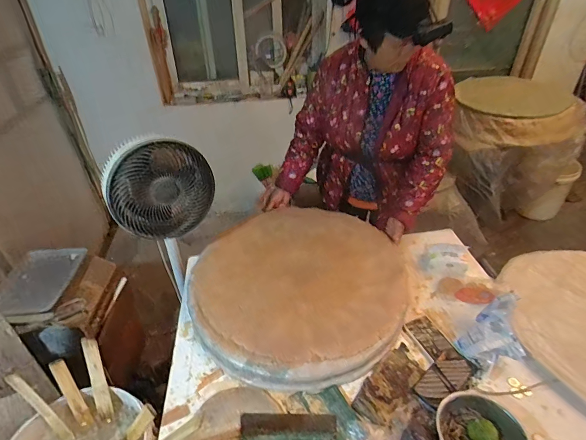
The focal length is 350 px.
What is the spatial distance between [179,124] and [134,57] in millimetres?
429

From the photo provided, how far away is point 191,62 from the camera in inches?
81.55

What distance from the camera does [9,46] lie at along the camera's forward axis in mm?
1543

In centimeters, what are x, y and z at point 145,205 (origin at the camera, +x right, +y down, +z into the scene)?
(-40.1, -3.9, 94.8)

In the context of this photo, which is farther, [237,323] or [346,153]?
[346,153]

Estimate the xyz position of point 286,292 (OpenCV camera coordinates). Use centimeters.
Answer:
(-1.9, 20.7, 99.1)

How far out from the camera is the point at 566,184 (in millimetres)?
2010

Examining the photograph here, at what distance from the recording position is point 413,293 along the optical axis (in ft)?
3.356

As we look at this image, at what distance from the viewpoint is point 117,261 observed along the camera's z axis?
2.002 m

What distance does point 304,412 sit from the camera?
2.523 ft

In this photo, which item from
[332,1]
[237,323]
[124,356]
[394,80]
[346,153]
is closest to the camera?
[237,323]

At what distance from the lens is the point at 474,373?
82.1 cm

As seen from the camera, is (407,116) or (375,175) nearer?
(407,116)

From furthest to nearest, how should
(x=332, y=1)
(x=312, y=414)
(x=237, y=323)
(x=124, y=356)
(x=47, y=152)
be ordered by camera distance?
(x=332, y=1) > (x=47, y=152) > (x=124, y=356) > (x=237, y=323) > (x=312, y=414)

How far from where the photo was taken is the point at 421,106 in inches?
42.12

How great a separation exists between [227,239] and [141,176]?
0.374 m

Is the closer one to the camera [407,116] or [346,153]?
[407,116]

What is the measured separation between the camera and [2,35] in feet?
4.951

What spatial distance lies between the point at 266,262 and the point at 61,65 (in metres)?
1.706

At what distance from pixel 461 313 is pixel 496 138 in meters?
1.352

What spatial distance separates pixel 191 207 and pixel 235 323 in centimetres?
36.7

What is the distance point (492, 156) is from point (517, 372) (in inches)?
51.78

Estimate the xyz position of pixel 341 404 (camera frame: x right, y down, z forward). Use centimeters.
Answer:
(10.8, 40.9, 77.3)
